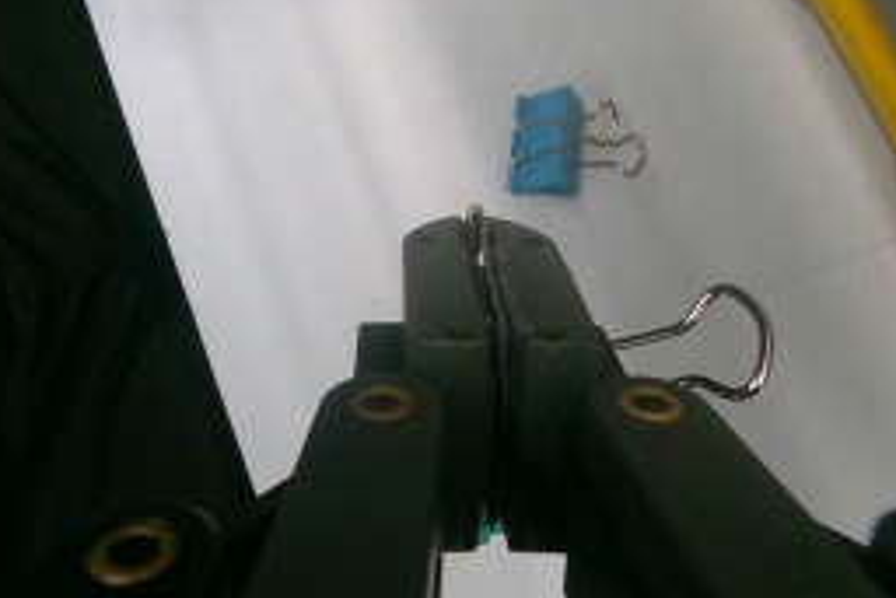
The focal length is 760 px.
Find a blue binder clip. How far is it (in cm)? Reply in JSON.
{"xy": [551, 138], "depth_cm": 31.0}
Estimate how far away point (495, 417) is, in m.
0.091
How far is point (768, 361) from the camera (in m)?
0.300
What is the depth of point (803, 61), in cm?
31.9
